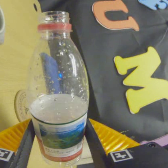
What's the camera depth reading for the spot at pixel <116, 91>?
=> The spot at pixel <116, 91> sits 0.659 m from the camera.
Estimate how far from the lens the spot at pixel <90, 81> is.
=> In camera coordinates, the spot at pixel <90, 81> has a depth of 0.666 m.
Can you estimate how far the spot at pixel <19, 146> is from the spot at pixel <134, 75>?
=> The spot at pixel <134, 75> and the spot at pixel <19, 146> are 0.690 m apart.
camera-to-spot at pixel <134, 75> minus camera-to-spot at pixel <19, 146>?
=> Taking the spot at pixel <19, 146> as the reference, the spot at pixel <134, 75> is farther away by 0.597 m.
